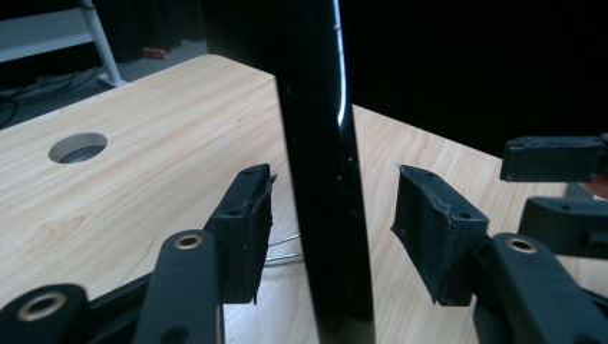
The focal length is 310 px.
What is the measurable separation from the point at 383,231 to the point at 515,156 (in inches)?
4.45

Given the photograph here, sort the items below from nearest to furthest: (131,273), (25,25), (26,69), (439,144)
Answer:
1. (131,273)
2. (439,144)
3. (25,25)
4. (26,69)

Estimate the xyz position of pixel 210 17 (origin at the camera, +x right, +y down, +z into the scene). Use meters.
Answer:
(-0.357, -0.586, 1.172)

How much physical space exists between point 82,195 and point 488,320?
0.29 m

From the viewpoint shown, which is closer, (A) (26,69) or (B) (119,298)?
(B) (119,298)

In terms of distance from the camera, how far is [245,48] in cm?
121.5

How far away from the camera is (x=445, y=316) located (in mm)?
200

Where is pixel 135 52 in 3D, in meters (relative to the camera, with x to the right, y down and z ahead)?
(-0.983, -0.701, 1.800)

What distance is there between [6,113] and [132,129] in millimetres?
1608

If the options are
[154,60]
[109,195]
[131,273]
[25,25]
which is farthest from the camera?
[154,60]

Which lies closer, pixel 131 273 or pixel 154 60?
pixel 131 273

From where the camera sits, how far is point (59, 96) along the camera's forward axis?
1.54 meters

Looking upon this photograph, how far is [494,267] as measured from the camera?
63mm

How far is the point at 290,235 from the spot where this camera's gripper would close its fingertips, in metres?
0.14

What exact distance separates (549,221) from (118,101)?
16.43 inches

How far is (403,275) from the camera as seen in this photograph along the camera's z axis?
21.9 cm

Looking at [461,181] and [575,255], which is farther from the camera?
[461,181]

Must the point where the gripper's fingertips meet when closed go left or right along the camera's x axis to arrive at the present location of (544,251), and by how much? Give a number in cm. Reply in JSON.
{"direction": "right", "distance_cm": 4.0}

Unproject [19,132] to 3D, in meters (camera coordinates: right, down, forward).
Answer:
(-0.290, -0.041, 0.315)

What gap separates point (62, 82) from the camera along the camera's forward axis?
5.360 ft

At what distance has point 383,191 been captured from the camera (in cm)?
28.1

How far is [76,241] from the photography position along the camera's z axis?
225 mm

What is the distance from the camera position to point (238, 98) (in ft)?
1.28

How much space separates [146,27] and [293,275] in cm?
203.1

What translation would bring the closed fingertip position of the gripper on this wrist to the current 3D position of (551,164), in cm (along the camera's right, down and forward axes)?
(11.4, -1.2, 4.1)

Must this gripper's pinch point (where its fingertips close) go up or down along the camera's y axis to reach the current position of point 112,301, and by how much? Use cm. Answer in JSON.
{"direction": "down", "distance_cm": 1.7}

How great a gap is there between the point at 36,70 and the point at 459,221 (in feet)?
6.86
